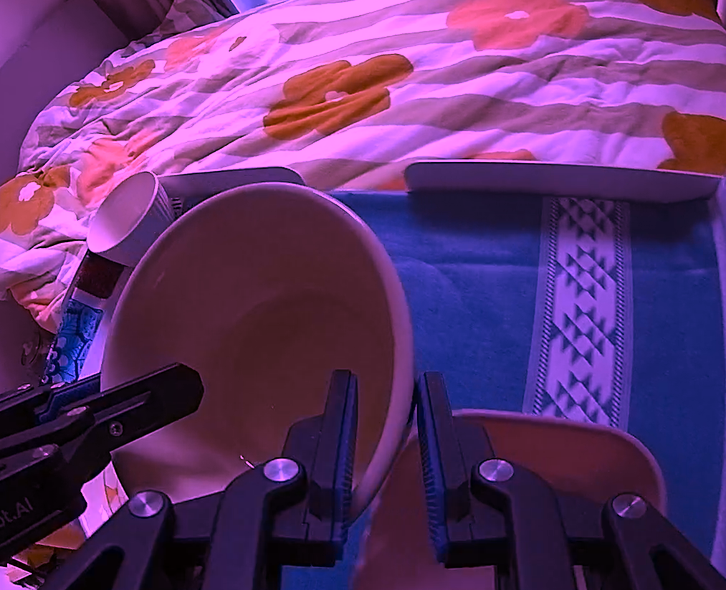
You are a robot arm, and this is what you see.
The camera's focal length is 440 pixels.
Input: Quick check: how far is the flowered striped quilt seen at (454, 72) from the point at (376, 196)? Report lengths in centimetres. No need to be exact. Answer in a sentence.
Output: The distance separating the flowered striped quilt seen at (454, 72) and the point at (376, 196) is roughly 46 centimeters.
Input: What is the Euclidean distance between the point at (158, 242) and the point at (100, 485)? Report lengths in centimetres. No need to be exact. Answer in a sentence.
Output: A straight line from the point at (158, 242) to the point at (100, 485) would be 30 centimeters long.
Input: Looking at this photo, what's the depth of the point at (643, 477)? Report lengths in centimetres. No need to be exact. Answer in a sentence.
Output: From where the picture was taken, the point at (643, 477) is about 17 centimeters away.
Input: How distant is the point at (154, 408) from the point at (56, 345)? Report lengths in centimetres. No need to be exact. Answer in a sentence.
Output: The distance from the point at (56, 345) to the point at (154, 408) is 42 centimeters.
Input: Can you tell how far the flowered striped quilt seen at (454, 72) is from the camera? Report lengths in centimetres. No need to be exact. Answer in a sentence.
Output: From the viewpoint of this photo, the flowered striped quilt seen at (454, 72) is 70 centimeters away.
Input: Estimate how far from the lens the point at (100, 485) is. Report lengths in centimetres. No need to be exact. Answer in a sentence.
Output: The camera sees the point at (100, 485) at a depth of 31 centimeters.
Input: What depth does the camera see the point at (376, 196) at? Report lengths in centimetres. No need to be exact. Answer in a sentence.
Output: In camera coordinates, the point at (376, 196) has a depth of 38 centimeters.
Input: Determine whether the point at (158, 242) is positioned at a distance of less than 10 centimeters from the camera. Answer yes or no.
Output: No
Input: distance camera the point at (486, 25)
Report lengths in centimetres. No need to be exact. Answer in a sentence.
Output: The point at (486, 25) has a depth from the camera of 73 centimeters.
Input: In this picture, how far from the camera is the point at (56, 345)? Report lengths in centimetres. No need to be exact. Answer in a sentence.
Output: The depth of the point at (56, 345) is 42 centimeters.
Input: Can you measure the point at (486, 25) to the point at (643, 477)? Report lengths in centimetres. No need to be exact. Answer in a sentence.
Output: In the real scene, the point at (486, 25) and the point at (643, 477) are separated by 84 centimeters, point to point.
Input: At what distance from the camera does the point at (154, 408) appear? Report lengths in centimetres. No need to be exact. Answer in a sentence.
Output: Relative to the camera, the point at (154, 408) sits at a depth of 12 centimeters.
